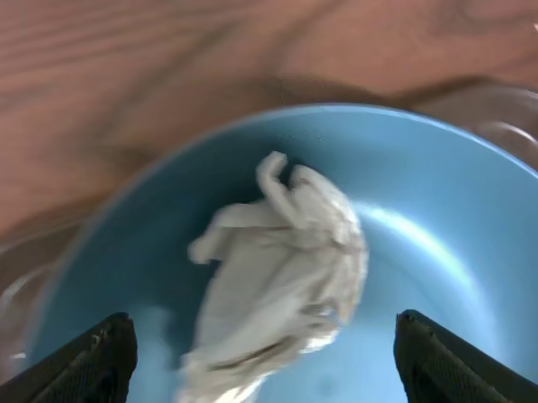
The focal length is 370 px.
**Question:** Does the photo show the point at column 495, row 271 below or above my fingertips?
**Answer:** above

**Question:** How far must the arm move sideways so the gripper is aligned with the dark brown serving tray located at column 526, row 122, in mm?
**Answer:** right: 130 mm

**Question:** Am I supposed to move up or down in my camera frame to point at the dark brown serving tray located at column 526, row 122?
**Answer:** up

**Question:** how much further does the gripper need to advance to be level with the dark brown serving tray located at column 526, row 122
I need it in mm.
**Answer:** around 105 mm

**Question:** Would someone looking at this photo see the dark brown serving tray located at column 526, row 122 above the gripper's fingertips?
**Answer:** yes

